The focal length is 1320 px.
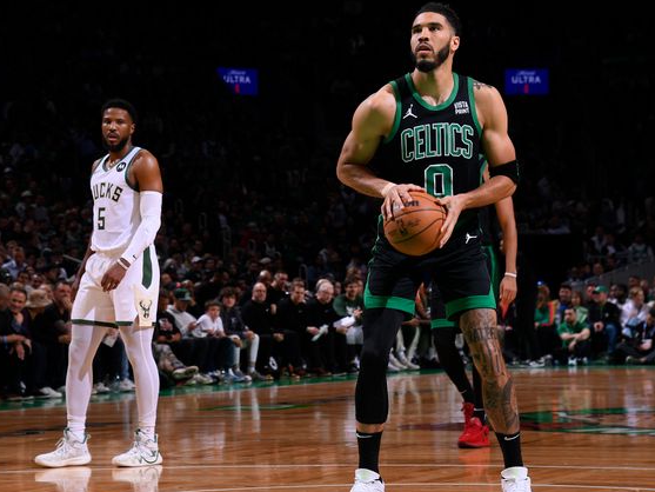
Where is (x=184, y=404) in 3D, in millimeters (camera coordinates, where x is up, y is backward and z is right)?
(-1578, -13147, -1431)

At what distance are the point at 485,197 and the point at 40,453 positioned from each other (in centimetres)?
418

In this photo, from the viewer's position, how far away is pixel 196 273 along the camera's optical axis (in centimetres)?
2081

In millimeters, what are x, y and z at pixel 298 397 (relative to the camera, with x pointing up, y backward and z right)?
(-1607, -14015, -313)

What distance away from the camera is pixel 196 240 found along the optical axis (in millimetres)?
23562

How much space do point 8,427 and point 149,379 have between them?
3.15 meters

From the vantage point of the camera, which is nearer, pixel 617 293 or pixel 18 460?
pixel 18 460

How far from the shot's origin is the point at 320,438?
9132 mm

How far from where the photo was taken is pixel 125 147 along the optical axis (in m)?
8.02

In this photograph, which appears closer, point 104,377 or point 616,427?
point 616,427

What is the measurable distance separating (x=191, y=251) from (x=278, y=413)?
35.8 ft

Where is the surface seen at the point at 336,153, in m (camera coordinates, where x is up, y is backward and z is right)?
(2.40, -34.25, 0.24)

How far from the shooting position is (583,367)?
20.0 m

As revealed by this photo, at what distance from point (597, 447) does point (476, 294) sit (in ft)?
9.50

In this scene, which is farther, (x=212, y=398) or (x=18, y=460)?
(x=212, y=398)

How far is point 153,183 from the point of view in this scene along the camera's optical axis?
7863 millimetres

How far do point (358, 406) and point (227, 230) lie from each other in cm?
1953

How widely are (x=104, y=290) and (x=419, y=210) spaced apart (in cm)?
288

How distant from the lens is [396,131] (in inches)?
223

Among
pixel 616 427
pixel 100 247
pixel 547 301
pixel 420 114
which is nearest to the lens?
pixel 420 114

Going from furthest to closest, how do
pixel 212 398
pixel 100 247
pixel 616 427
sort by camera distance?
pixel 212 398
pixel 616 427
pixel 100 247

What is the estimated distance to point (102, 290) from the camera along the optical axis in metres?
7.75

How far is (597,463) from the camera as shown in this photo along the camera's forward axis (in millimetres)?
7281
